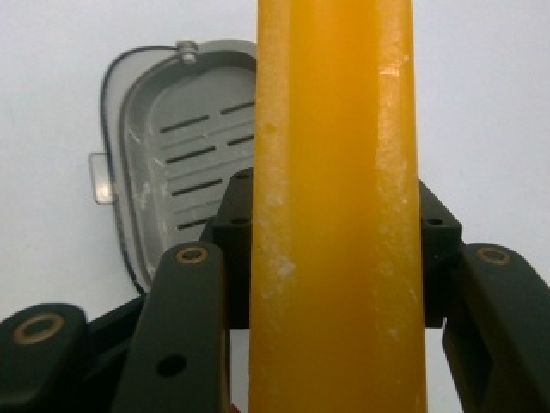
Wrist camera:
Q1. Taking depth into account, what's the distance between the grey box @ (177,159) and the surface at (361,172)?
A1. Around 126 mm, point to point.

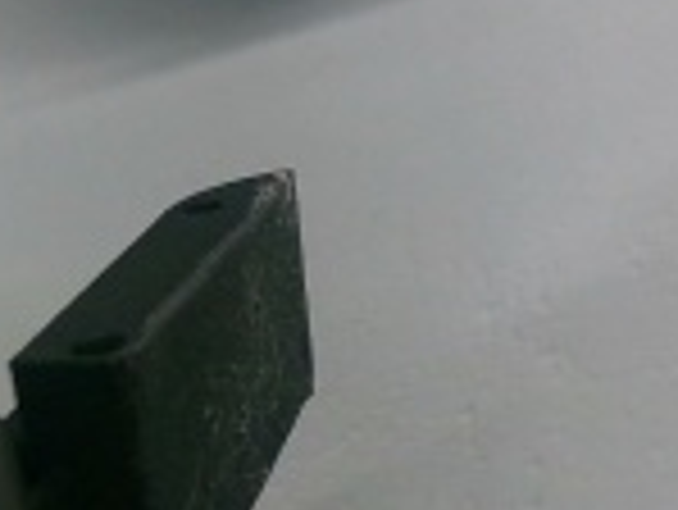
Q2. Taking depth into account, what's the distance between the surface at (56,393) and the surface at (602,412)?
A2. Around 94 mm, point to point.

